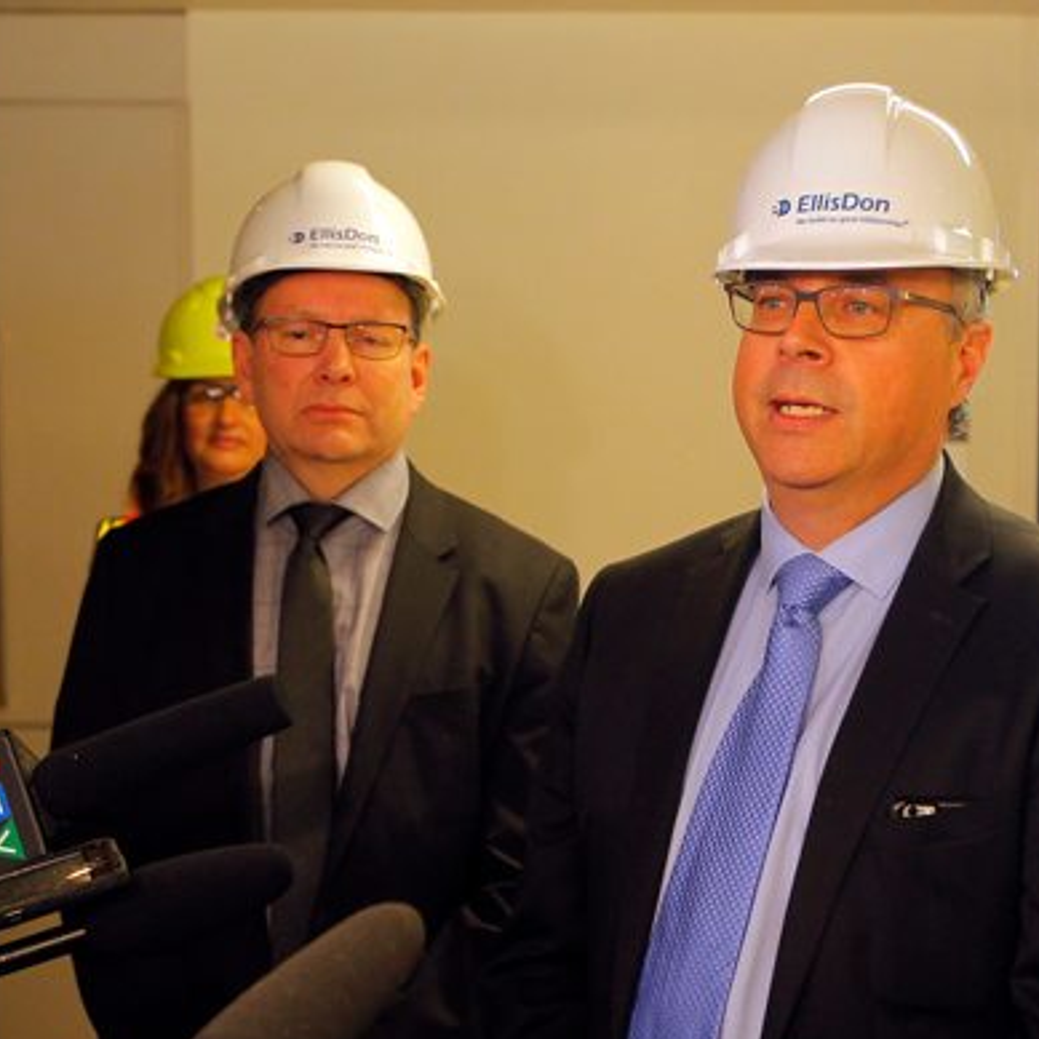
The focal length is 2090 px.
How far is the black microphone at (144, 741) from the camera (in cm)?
143.5
